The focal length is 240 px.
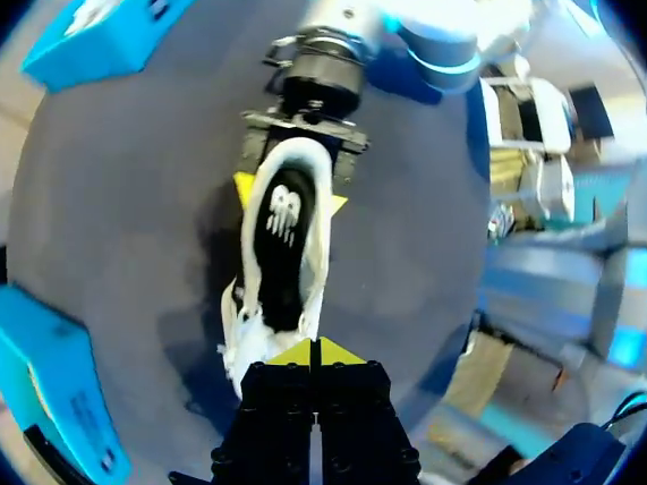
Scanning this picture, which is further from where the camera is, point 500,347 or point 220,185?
point 500,347

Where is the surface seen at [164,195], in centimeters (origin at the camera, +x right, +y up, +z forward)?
(-19.7, 6.0, 24.7)

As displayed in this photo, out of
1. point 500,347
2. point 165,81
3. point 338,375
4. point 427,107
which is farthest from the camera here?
point 500,347

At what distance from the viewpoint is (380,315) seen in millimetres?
317

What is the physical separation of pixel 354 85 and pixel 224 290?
262 mm

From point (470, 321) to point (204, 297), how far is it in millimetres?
437

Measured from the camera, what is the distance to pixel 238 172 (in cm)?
22.3

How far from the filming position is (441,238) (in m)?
0.339

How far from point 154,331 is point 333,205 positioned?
281 mm

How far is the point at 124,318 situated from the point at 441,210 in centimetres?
49.4

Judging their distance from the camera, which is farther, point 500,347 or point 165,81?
point 500,347

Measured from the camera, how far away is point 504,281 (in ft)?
1.778

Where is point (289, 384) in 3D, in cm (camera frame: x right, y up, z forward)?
(-1.2, -5.0, 7.4)

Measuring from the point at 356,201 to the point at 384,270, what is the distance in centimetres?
10.0

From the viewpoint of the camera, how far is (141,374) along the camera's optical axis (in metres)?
0.236

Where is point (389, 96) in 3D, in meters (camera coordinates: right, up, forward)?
(0.104, 0.227, 0.314)

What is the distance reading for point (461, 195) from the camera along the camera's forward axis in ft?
1.145

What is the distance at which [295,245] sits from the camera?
0.813ft

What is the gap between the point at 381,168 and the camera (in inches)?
12.29

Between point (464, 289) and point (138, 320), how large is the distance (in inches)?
19.82

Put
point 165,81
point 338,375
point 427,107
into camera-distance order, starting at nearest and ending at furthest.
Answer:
point 338,375 → point 165,81 → point 427,107

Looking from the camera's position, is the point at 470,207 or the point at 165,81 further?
the point at 470,207

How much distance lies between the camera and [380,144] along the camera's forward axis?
0.311 m
